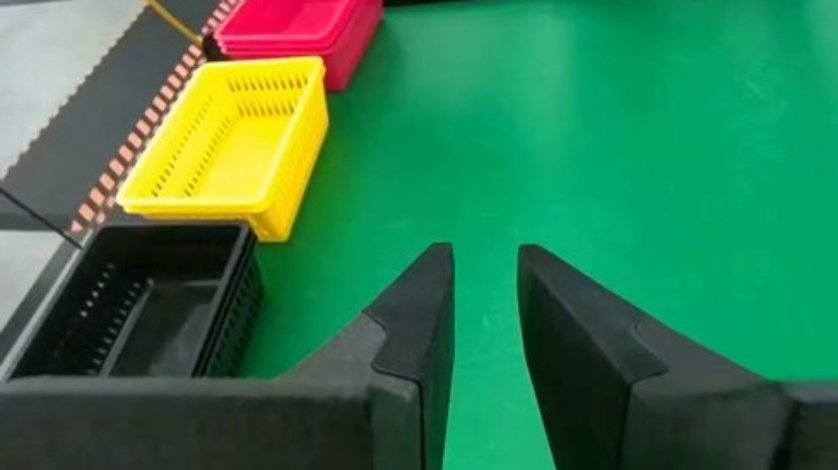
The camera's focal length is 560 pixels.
Q: how far is the yellow basket at pixel (224,168) away from the gripper tips
A: Distance from the fingertips to the yellow basket at pixel (224,168): 0.395 m.
Q: Along the gripper's forward direction, how far do the fingertips have left to the black basket at pixel (151,313)?
A: Looking down the gripper's axis, the fingertips are behind the black basket at pixel (151,313) by 0.228 m.
Q: How far should you strafe to line up with the black basket at pixel (151,313)?
A: In the left-right direction, the black basket at pixel (151,313) is displaced from the claw by 0.205 m to the left.
